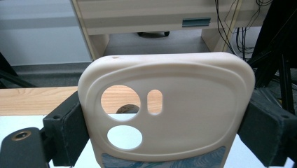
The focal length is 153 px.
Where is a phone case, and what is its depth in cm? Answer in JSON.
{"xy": [168, 105], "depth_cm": 7.4}
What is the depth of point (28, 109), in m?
0.312
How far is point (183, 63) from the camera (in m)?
0.065
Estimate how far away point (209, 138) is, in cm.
8.2
